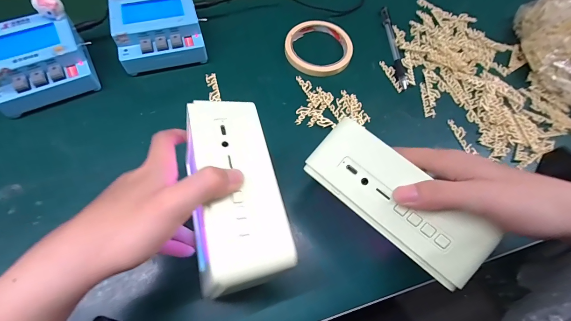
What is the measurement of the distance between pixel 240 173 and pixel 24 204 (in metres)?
0.25

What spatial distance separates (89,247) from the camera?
148 mm

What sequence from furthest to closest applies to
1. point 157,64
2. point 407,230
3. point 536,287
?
point 536,287, point 157,64, point 407,230

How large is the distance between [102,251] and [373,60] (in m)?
0.38

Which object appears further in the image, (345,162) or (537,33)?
(537,33)

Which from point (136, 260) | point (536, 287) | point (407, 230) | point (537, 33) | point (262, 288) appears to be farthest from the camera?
point (536, 287)

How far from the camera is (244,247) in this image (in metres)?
0.17

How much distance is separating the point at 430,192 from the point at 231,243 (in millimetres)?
132

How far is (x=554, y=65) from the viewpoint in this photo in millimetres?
370

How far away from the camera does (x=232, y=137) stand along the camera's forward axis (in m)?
0.21

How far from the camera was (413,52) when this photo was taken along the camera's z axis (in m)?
0.40

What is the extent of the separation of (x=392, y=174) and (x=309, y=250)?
143 mm

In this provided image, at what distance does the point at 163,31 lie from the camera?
340 mm

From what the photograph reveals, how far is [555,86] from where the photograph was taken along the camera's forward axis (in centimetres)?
37.1

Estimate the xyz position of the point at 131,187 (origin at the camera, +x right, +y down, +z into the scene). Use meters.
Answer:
(-0.100, 0.018, 0.181)

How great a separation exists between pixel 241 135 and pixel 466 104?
320 millimetres

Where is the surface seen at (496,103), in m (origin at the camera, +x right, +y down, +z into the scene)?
(0.276, -0.075, 0.364)

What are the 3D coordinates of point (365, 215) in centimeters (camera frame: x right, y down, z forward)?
(5.9, 4.1, 20.5)

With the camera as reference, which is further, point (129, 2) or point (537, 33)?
point (537, 33)

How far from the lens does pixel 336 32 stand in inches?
15.87

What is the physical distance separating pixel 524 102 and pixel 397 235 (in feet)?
1.06

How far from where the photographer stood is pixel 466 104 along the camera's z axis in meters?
0.37

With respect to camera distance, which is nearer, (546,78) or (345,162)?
(345,162)
